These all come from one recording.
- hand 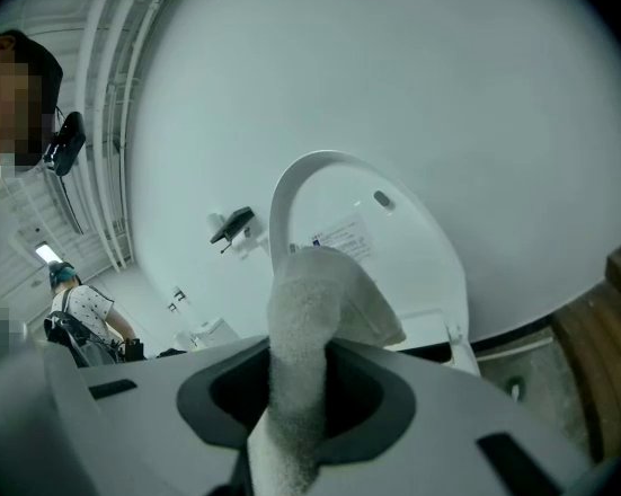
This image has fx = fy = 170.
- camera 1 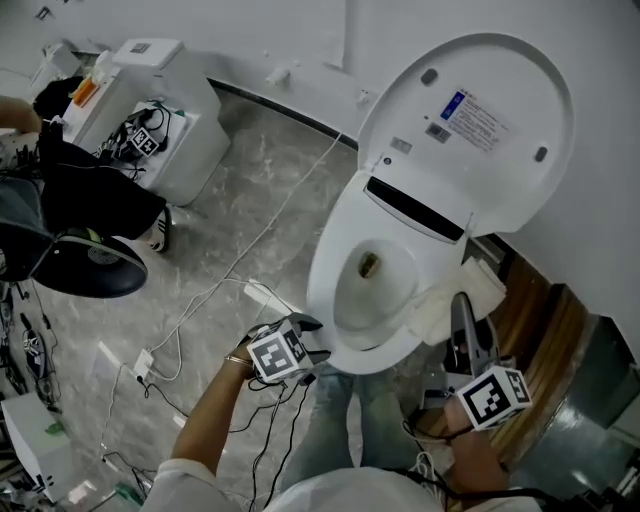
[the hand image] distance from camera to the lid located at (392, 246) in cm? Depth: 35.8 cm.
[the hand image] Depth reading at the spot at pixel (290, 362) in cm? Looks like 5.9 cm.
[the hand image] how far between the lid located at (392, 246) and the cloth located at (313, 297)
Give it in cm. 33.8 cm or so.
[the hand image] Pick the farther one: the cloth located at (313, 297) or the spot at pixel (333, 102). The spot at pixel (333, 102) sits farther back.
